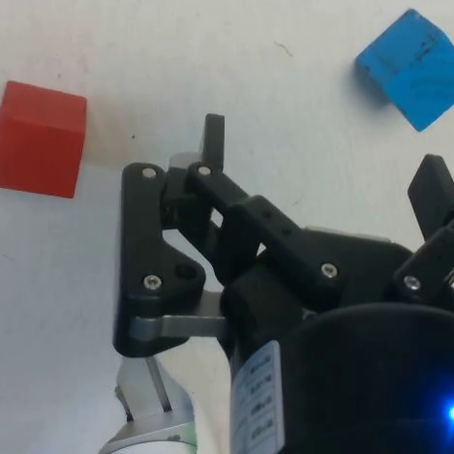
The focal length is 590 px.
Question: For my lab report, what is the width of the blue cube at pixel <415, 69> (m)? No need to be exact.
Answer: 0.07 m

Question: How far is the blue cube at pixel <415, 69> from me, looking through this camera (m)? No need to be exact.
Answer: 0.37 m

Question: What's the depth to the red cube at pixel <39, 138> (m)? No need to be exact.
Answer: 0.35 m

